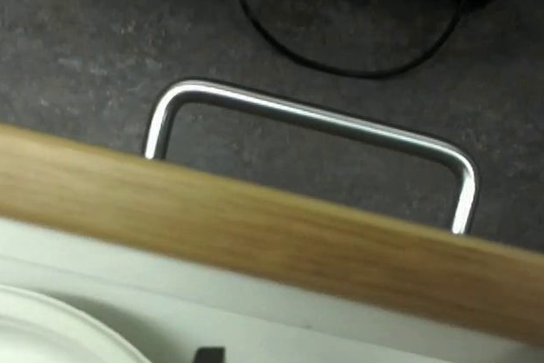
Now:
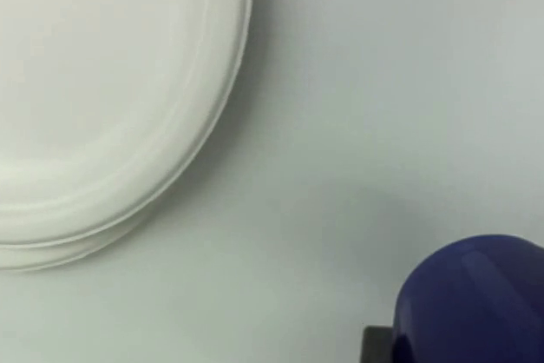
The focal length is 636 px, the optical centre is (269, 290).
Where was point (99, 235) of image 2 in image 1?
out of view
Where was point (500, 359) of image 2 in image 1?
moved
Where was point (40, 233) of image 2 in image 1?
out of view
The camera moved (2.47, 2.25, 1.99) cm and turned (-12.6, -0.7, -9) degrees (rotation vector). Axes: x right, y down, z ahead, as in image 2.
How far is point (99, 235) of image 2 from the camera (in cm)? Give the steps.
Match in image 1: out of view, so can't triangulate
Depth by eye ≈ 23.7 cm
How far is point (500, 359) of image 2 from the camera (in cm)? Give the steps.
Match in image 1: it moved, so can't triangulate
Depth by eye ≈ 12.4 cm
